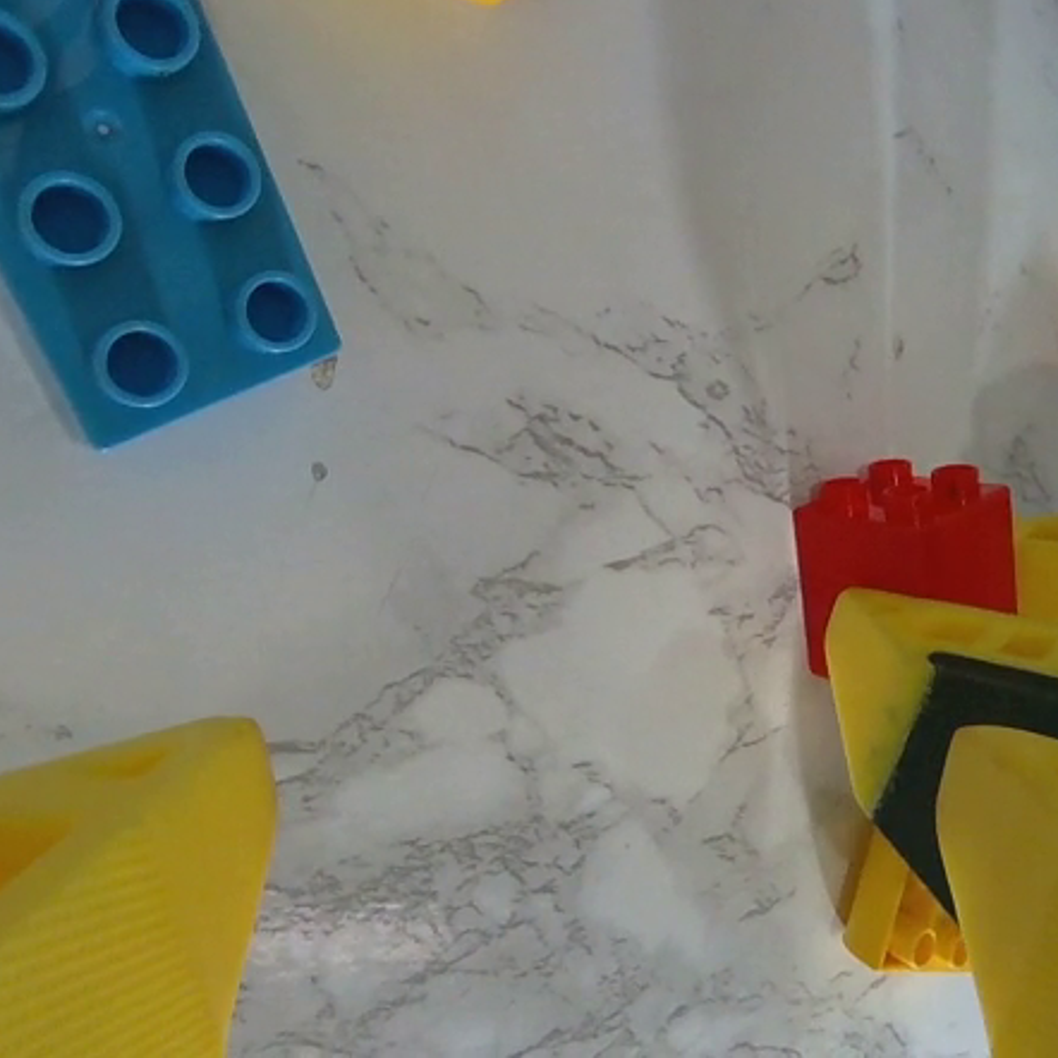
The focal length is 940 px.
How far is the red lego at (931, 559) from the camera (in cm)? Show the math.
Physical size ≈ 4.4 cm
Endpoints: (799, 574), (1013, 550)
Size in the image = sqrt((1013 - 799)^2 + (574 - 550)^2) = 215 px
Distance = focal length * physical size / size in the image = 940 * 4.4 / 215 = 19.2 cm
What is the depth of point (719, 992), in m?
0.20
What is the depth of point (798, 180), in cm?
19.1
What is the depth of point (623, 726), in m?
0.18
